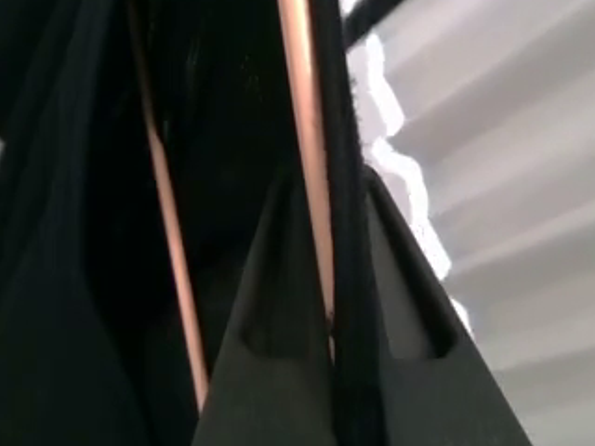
camera distance: the spot at pixel [396, 123] less than the spot at pixel [562, 86]?
No.

Estimate how far from the lens the spot at pixel [569, 155] is. Reply in plain English.
1.33 meters or so.

What's the depth of the spot at pixel [569, 339] in this frame? Reply in plain English.
Close to 1.34 meters.

Work out which of the spot at pixel [447, 170] and the spot at pixel [568, 231] is closer to the camera. Reply in plain English.
The spot at pixel [568, 231] is in front.

How far does the spot at pixel [523, 383] lie from the point of view of this shot? Reply in plain English.
I'd say 1.42 meters.

